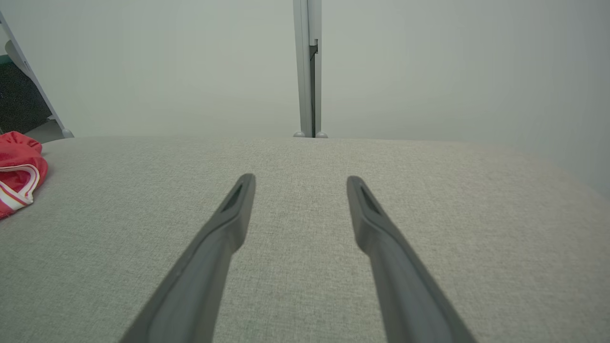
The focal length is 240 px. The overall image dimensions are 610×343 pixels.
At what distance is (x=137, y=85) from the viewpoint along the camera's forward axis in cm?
74.3

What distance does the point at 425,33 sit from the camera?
538 millimetres

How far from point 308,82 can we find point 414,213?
514 millimetres

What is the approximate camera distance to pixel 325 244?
21.6 cm

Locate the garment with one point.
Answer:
(17, 171)

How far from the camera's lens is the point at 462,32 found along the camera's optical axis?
52.2 centimetres

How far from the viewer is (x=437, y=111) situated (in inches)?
24.59

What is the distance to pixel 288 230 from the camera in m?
0.232

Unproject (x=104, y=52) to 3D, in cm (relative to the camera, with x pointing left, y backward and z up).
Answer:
(61.9, -69.8, 36.0)

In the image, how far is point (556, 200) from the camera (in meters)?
0.260

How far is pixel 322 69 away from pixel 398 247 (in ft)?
2.056

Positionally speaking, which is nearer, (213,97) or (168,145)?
(168,145)

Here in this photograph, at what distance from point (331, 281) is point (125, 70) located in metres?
0.888

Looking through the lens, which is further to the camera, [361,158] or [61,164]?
[61,164]

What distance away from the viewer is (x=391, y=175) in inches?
12.03

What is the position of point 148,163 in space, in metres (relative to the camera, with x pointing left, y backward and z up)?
(0.245, -0.365, 0.008)

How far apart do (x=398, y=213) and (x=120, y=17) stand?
875mm

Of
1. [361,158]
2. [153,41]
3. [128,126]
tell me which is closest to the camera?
[361,158]
